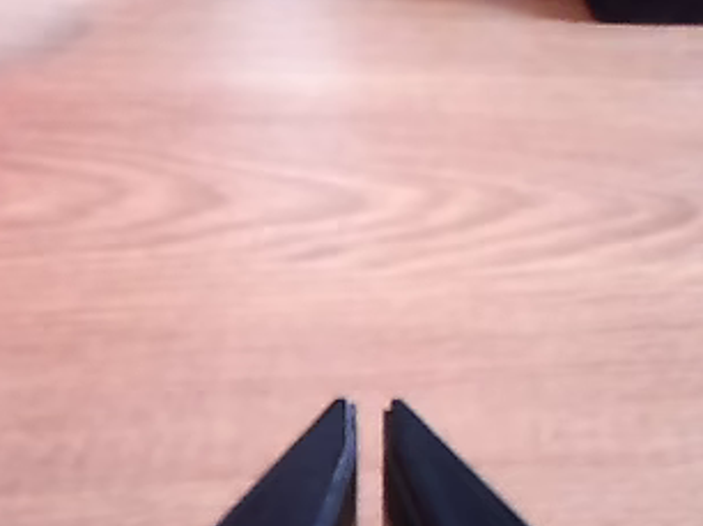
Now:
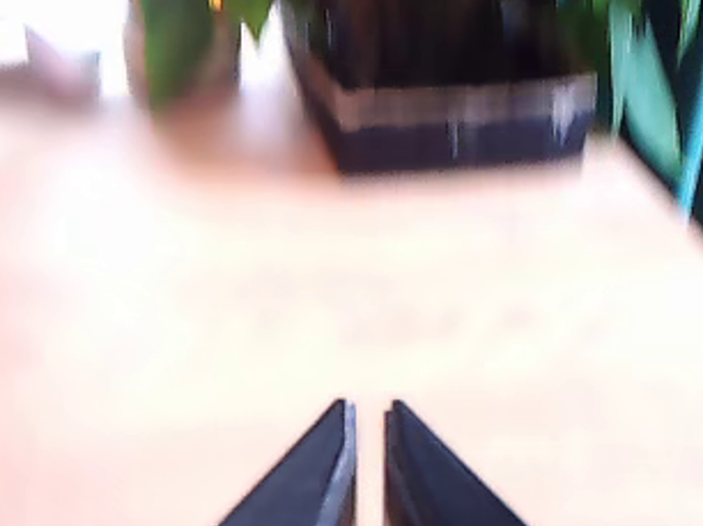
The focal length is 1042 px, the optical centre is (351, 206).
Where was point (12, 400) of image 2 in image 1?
[190, 267]
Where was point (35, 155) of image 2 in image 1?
out of view
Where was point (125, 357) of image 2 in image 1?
[323, 226]
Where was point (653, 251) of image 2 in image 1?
out of view
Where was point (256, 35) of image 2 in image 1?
out of view
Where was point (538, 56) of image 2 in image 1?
out of view
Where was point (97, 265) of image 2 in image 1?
[292, 102]
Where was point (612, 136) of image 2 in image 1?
out of view
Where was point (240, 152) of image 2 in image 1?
out of view
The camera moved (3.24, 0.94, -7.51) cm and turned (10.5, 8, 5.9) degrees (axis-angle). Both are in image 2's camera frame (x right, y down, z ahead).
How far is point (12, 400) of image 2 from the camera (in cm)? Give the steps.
In image 1: (190, 267)
Lens distortion: small
Corrected for the turn = (190, 267) rotated by (-10.5, -8, -5.9) degrees = (47, 493)
Shift in y = 493 − 400 = 93 px
Pixels from centre = 493 − 206 = 287 px
Depth = (focal length × move down − pixels from centre × move ahead) ÷ shift = (1042 × 0.94 − 287 × (-7.51)) ÷ 93 = (979.48 − (-2155.37)) ÷ 93 = 3134.85 ÷ 93 = 33.7 cm
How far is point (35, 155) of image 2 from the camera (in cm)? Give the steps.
In image 1: out of view, so can't triangulate
Depth ≈ 48.5 cm
